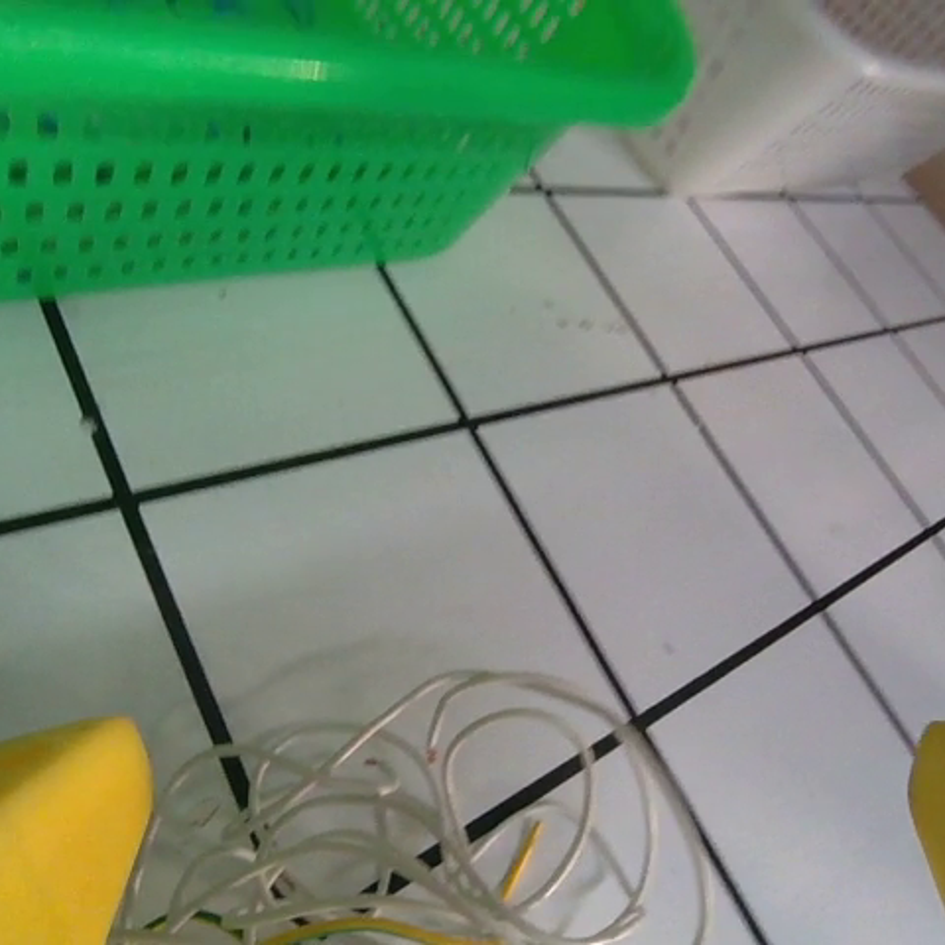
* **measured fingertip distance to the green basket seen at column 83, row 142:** 0.131 m
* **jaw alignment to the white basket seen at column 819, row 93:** right by 0.116 m, up by 0.072 m
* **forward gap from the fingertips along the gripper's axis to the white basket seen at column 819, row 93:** 0.270 m
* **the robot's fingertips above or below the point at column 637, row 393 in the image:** below
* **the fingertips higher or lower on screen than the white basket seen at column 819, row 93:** lower
